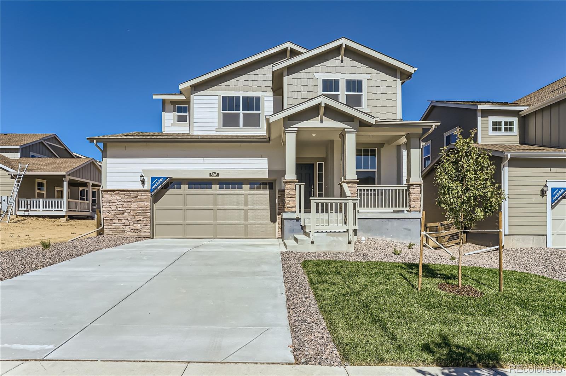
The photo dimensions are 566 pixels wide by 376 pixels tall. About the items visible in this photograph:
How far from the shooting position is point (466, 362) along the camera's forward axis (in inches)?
133

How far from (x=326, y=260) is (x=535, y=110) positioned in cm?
1209

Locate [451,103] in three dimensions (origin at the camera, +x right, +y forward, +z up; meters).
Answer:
(8.49, 16.28, 4.25)

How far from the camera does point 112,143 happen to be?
41.7 ft

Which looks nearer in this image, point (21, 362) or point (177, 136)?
point (21, 362)

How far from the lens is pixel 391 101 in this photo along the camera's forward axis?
12789 millimetres

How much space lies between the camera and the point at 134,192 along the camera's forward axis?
1273 centimetres

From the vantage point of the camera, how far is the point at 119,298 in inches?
208

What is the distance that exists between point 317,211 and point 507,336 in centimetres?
824

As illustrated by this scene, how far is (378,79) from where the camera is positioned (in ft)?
42.3

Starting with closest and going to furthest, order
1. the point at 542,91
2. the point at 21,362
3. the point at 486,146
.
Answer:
1. the point at 21,362
2. the point at 486,146
3. the point at 542,91

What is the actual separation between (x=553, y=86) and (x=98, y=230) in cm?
2099

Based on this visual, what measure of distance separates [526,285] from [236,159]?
9.80 meters

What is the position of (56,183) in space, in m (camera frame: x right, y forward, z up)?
(-16.68, 23.86, 0.34)

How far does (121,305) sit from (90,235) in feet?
31.5

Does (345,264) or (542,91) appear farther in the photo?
(542,91)

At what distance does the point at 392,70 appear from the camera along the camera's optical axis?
42.6 ft

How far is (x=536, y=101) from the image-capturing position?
1416 centimetres

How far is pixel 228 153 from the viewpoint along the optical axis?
1290cm

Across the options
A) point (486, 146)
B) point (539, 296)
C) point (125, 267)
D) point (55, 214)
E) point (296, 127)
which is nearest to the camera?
point (539, 296)

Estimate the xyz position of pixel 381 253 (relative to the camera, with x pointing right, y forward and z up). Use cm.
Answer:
(273, 902, -183)

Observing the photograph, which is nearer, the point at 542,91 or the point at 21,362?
the point at 21,362

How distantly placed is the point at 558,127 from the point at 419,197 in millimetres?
6356
